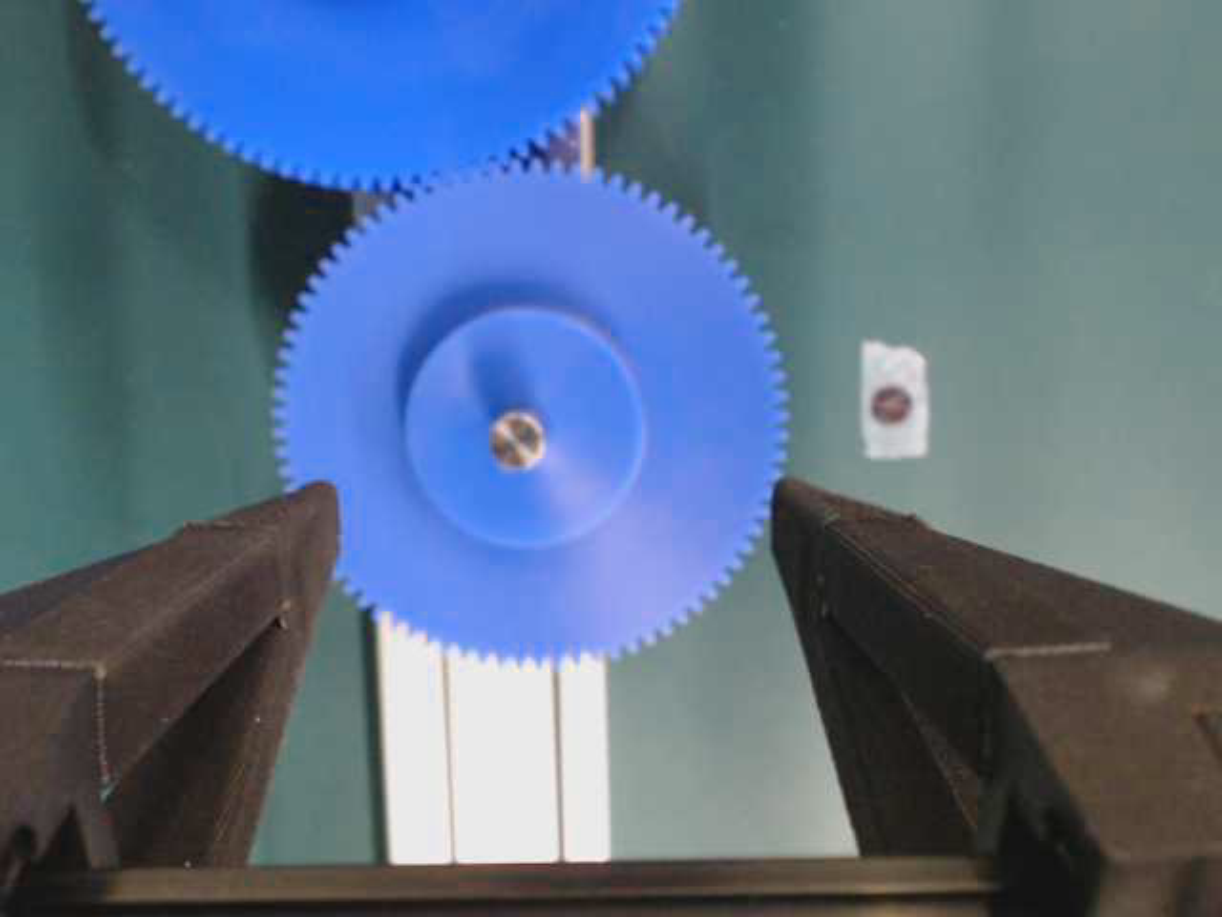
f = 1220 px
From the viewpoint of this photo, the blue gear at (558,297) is two hundred eighty-eight millimetres away.
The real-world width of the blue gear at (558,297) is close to one hundred twenty-three millimetres.
